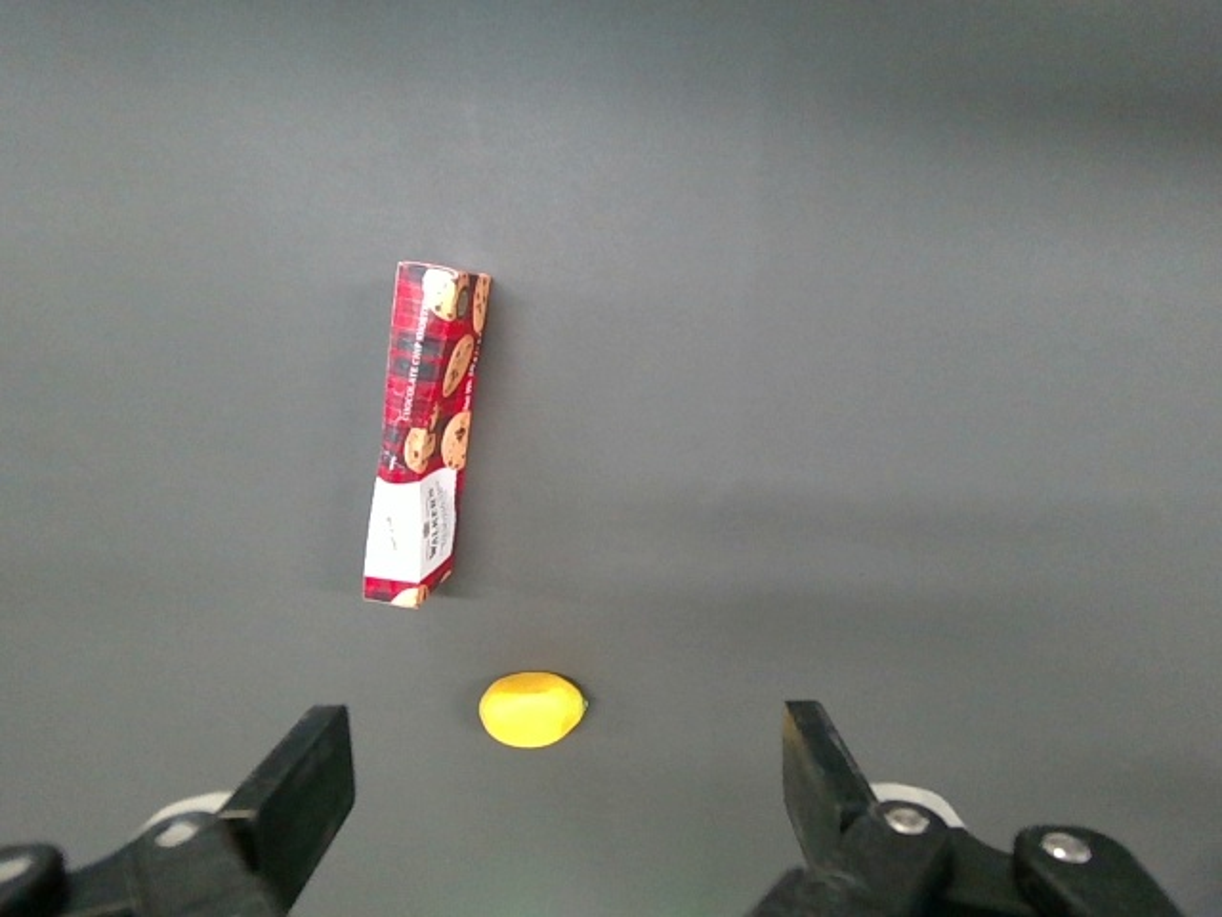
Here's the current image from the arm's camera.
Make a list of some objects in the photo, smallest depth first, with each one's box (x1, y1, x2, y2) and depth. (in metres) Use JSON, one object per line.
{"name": "red cookie box", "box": [363, 262, 491, 608], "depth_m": 0.468}
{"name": "yellow lemon", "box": [479, 672, 588, 749], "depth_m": 0.572}

